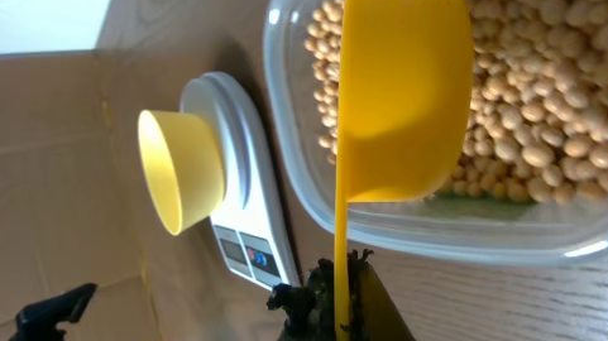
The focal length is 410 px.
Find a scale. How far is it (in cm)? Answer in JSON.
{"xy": [248, 215], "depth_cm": 38.5}
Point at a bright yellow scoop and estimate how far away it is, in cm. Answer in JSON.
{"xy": [407, 46], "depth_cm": 10.0}
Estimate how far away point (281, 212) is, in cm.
37.0
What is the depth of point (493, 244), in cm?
11.8
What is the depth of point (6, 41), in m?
0.870
